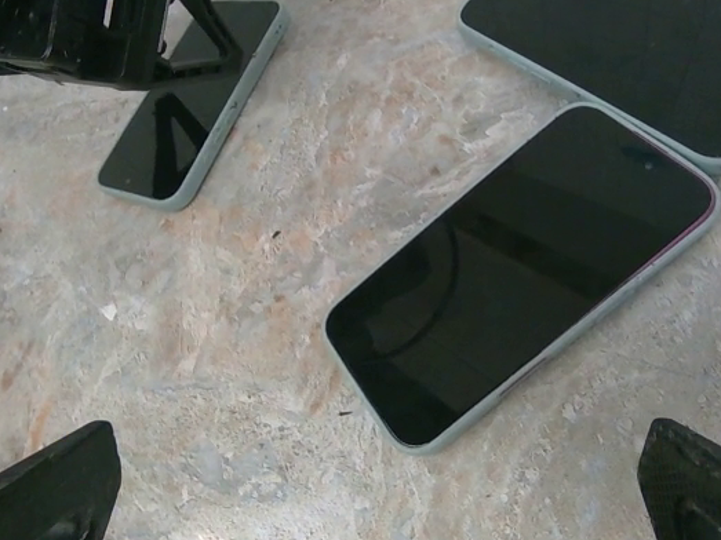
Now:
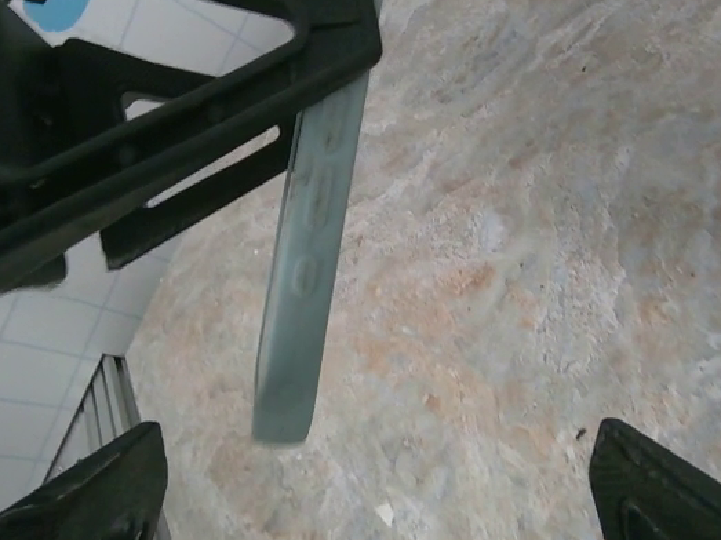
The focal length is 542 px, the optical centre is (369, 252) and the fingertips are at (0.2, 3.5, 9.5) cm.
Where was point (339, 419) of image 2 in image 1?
[77, 246]
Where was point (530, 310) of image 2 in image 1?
[258, 157]
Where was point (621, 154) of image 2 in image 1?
[341, 59]
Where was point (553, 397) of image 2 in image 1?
[262, 213]
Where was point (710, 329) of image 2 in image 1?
[368, 166]
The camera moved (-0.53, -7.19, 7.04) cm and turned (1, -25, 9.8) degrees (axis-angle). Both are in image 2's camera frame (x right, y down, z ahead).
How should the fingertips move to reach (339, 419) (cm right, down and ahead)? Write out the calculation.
In image 1: (77, 246)
Lens distortion: small
Corrected for the turn = (77, 246) rotated by (-1, 25, -9.8) degrees = (340, 281)
Disparity in y = 281 - 419 = -138 px
Pixels from centre = 281 - 252 = 29 px
Depth = (focal length × move down - pixels from centre × move ahead) / disparity = (542 × (-7.19) - 29 × 7.04) / (-138) = (-3896.98 - 204.16) / (-138) = -4101.14 / (-138) = 29.7 cm
Right of the camera = (x - centre x) × depth / focal length = (339 - 369) × 29.7 / 542 = -1.6 cm
Down from the camera = (y - centre y) × depth / focal length = (419 - 252) × 29.7 / 542 = 9.2 cm
Offset = (right, down, depth) - fingertips = (-1.6, 9.2, 29.7) - (0.2, 3.5, 9.5) = (-1.8, 5.7, 20.2) cm
Between the fingers? no
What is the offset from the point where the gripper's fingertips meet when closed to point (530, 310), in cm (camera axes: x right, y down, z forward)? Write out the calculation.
In image 1: (258, 157)
Lens distortion: small
Corrected for the turn = (258, 157) rotated by (-1, 25, -9.8) degrees = (483, 166)
Disparity in y = 166 - 310 = -144 px
Pixels from centre = 166 - 252 = -86 px
Depth = (focal length × move down - pixels from centre × move ahead) / disparity = (542 × (-7.19) - (-86) × 7.04) / (-144) = (-3896.98 - (-605.44)) / (-144) = -3291.54 / (-144) = 22.9 cm
Right of the camera = (x - centre x) × depth / focal length = (530 - 369) × 22.9 / 542 = 6.8 cm
Down from the camera = (y - centre y) × depth / focal length = (310 - 252) × 22.9 / 542 = 2.5 cm
Offset = (right, down, depth) - fingertips = (6.8, 2.5, 22.9) - (0.2, 3.5, 9.5) = (6.6, -1.0, 13.4) cm
Between the fingers? no
